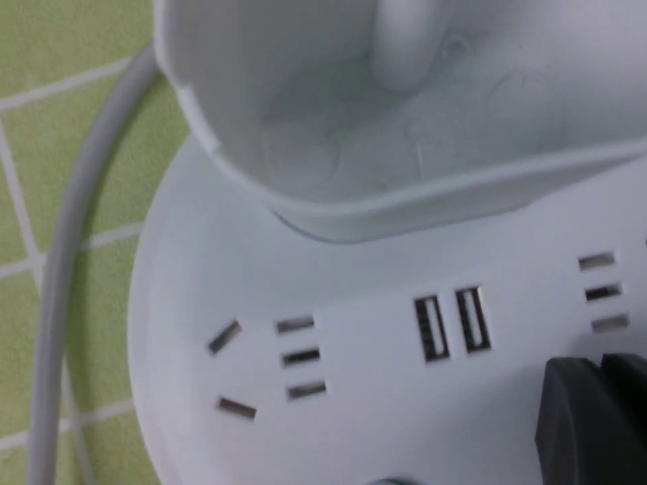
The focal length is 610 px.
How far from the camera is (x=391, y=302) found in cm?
11.2

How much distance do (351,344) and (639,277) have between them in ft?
0.183

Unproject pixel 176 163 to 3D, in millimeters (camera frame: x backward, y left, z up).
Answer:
(-118, 28, 15)

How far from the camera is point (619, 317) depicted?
0.365ft

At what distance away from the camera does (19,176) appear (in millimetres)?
145

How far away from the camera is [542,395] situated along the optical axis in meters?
0.113

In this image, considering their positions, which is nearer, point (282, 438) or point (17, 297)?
point (282, 438)

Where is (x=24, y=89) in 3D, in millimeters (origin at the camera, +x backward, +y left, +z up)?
(-146, 69, 35)

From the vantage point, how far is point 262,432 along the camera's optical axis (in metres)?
0.111

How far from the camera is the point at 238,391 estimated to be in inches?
4.39

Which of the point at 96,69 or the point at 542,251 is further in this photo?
the point at 96,69

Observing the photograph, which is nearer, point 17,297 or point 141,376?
point 141,376

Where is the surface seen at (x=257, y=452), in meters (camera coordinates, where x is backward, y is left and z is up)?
(-0.111, 0.012, -0.038)

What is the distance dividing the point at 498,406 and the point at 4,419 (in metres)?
0.110

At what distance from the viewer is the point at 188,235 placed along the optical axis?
115 mm

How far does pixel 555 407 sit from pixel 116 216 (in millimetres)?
103

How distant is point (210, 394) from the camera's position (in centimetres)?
11.2

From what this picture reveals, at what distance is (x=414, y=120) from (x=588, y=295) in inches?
1.82

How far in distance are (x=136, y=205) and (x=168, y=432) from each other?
0.055 metres

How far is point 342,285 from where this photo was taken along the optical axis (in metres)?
0.112

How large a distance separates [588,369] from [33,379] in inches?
4.63
